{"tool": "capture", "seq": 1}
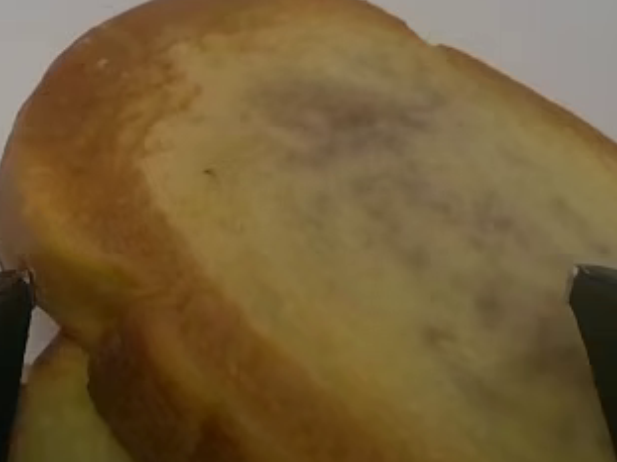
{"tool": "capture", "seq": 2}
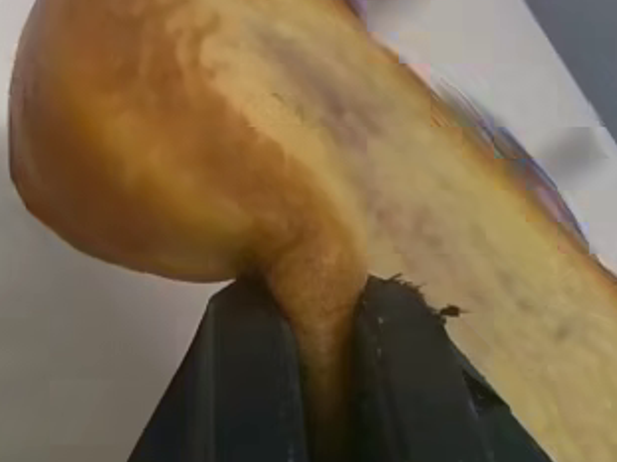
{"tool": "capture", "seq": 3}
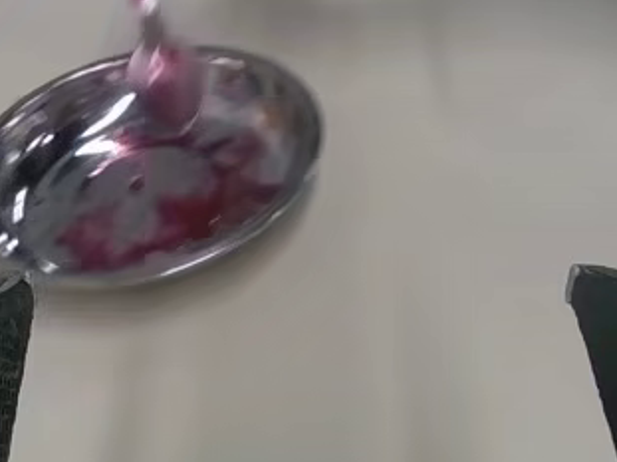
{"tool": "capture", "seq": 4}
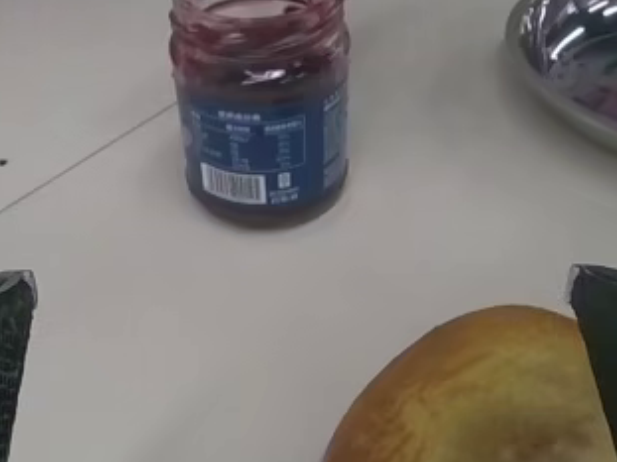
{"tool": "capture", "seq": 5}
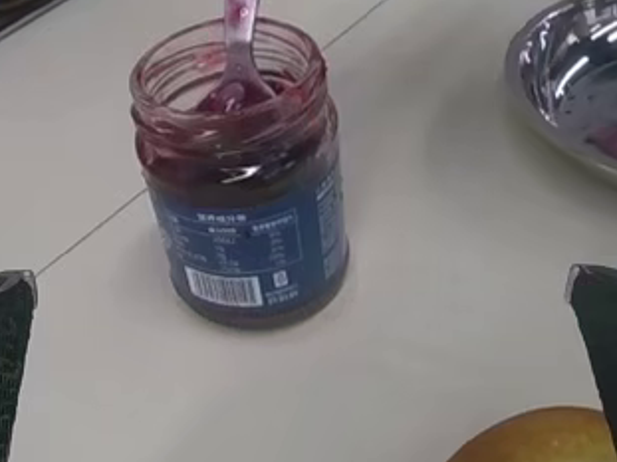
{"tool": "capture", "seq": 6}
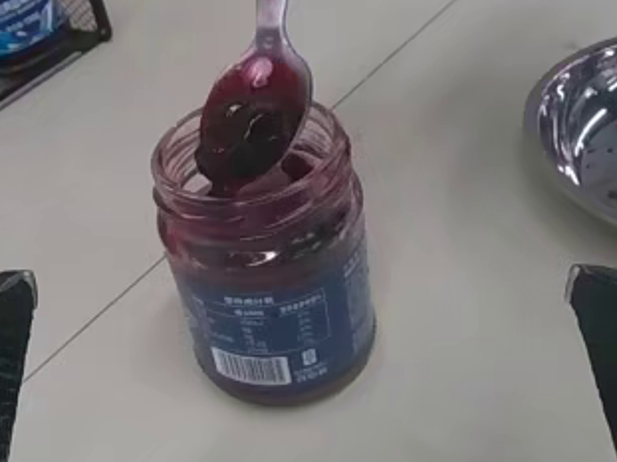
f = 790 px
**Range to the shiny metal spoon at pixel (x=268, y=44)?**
~20.2 cm

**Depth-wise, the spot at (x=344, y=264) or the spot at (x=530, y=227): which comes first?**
the spot at (x=344, y=264)

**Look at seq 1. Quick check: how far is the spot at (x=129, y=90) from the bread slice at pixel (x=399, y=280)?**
~4.5 cm

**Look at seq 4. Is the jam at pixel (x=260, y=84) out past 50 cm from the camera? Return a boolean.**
false

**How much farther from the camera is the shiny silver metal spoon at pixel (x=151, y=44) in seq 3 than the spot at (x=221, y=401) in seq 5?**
9.1 cm

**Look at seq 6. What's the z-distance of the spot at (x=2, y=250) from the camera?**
~31.6 cm

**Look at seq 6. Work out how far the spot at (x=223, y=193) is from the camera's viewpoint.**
~20.0 cm

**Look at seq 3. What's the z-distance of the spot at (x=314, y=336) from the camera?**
~25.1 cm

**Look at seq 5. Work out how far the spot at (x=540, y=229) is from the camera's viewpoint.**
~26.7 cm

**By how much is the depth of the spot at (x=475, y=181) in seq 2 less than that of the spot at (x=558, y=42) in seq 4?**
19.8 cm

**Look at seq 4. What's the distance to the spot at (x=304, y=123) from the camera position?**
~24.3 cm

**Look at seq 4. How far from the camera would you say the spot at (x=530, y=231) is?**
~27.2 cm

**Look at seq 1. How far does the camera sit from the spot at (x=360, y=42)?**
~13.9 cm

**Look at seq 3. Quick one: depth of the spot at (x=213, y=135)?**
~31.4 cm

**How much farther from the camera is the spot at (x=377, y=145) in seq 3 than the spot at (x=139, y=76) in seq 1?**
20.5 cm

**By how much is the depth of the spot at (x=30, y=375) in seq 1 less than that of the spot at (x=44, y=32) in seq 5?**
31.7 cm

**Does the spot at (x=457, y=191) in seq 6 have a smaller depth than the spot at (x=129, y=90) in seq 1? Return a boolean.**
false

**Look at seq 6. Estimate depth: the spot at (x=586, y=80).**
~31.6 cm

